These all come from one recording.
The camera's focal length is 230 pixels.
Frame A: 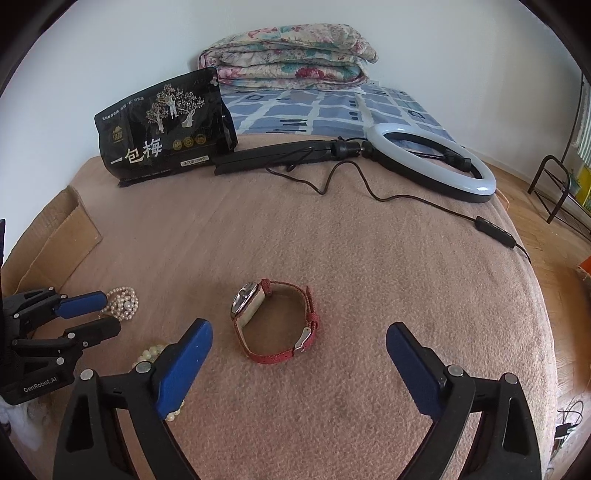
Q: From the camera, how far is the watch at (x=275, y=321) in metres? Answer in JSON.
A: {"value_m": 0.158}
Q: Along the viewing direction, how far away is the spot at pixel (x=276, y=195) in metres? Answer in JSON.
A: {"value_m": 0.253}
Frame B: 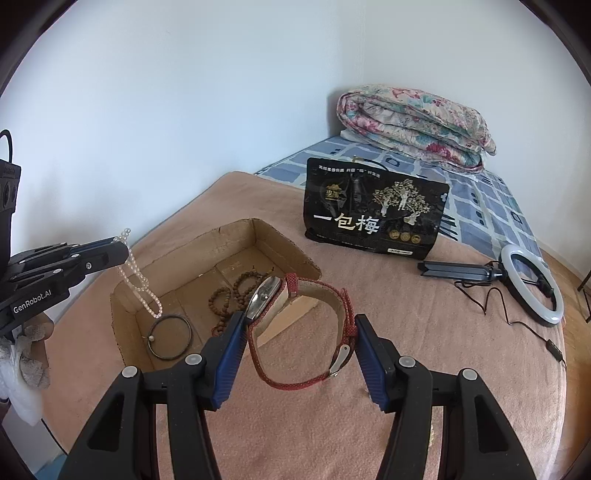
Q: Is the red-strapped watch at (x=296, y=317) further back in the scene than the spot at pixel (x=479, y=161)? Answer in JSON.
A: {"value": false}
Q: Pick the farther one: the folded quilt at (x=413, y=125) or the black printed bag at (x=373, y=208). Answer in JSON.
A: {"value": "folded quilt"}
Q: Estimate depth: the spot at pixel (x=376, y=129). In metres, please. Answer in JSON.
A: {"value_m": 0.846}
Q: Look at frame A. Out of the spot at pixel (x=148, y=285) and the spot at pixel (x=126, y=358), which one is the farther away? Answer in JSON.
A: {"value": "spot at pixel (x=148, y=285)"}
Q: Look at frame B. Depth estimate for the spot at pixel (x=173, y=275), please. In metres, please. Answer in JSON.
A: {"value_m": 0.307}
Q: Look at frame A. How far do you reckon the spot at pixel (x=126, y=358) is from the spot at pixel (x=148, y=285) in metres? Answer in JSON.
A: {"value_m": 0.073}
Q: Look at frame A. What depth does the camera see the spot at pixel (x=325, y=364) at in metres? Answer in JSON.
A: {"value_m": 0.138}
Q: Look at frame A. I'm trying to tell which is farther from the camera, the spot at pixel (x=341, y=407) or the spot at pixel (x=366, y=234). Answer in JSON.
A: {"value": "spot at pixel (x=366, y=234)"}
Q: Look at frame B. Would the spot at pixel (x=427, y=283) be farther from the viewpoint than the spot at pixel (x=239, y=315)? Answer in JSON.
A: {"value": true}
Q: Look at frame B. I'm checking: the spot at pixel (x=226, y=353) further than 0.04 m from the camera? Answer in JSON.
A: {"value": true}
